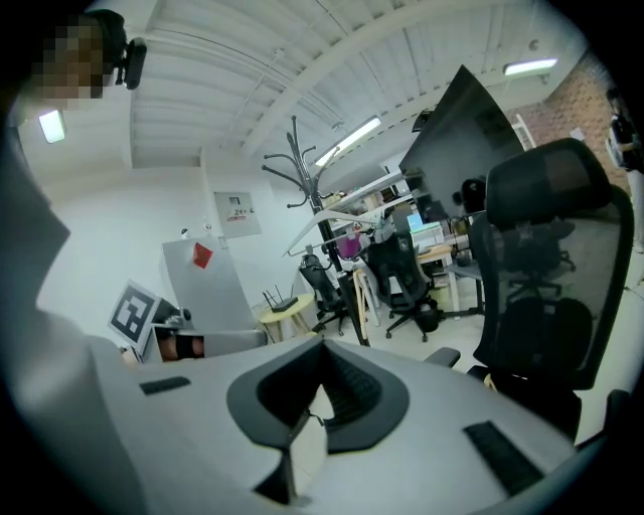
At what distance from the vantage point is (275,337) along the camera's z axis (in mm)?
1505

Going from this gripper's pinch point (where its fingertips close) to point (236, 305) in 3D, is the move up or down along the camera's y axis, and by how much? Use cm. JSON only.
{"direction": "down", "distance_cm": 36.0}

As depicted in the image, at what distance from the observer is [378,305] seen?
2.151 metres

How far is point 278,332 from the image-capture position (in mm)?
1475

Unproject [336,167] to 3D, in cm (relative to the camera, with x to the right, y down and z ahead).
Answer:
(34.0, -195.4, 312.7)

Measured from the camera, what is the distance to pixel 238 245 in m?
1.578

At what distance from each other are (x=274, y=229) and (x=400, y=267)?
5.282 feet

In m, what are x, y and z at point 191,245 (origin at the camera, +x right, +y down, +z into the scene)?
(-0.947, -0.064, 0.915)

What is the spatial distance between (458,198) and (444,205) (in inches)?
7.32

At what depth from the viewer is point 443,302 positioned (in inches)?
59.67

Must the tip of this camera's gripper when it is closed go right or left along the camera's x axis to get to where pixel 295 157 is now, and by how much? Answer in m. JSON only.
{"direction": "left", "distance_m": 0.120}

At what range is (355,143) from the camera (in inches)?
102.34

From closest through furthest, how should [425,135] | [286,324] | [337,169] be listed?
[425,135] → [286,324] → [337,169]

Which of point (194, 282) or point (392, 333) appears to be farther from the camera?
point (392, 333)

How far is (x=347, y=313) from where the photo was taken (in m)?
2.151

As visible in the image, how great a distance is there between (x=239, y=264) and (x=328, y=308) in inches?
46.57

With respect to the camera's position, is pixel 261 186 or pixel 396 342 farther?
pixel 261 186

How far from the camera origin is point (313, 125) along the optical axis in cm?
188.4

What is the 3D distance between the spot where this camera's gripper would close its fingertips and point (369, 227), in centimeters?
116.0

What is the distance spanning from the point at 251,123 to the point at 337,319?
3006mm

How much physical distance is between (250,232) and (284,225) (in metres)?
0.587

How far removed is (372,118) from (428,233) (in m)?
1.612

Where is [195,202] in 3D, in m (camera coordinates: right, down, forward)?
(-1.421, -0.589, 1.387)

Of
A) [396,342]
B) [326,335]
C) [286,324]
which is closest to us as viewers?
[396,342]

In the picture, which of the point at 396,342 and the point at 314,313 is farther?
the point at 314,313

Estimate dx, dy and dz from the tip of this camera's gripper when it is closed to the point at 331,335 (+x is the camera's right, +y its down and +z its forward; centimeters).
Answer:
(14.3, 103.2, 179.3)

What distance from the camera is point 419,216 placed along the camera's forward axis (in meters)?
1.605
